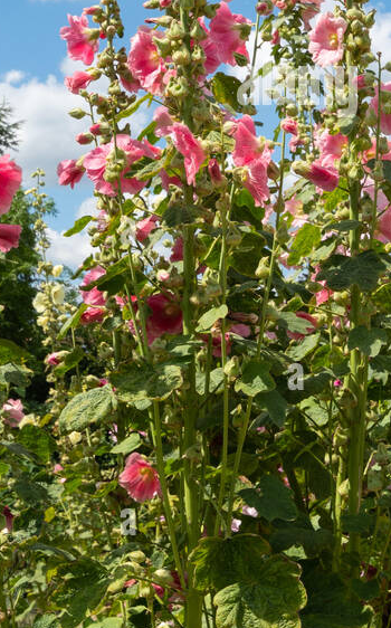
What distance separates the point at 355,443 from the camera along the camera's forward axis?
7.31 ft

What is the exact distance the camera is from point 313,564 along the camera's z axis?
7.48 ft

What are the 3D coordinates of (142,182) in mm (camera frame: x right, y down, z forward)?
(-112, -276, 2269)

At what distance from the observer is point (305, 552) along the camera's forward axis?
216 cm

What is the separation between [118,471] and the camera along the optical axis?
3128 mm

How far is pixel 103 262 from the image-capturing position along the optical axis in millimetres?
2379

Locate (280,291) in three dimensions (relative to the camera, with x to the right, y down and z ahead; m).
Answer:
(0.18, -0.05, 2.25)

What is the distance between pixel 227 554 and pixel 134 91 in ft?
3.23

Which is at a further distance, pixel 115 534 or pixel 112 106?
pixel 115 534

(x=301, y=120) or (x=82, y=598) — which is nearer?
(x=82, y=598)

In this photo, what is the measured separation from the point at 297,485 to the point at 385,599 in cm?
36

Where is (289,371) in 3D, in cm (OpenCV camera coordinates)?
(19, 11, 216)

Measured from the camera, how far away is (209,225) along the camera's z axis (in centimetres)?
214

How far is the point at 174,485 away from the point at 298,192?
2.40 ft

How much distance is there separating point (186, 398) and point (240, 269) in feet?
1.28

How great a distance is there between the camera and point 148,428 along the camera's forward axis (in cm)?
237

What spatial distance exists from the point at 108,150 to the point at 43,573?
101cm

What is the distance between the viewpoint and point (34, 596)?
282cm

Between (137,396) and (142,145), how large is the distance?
612mm

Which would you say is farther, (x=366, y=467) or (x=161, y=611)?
(x=161, y=611)

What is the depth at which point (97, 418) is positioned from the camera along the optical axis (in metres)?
2.15
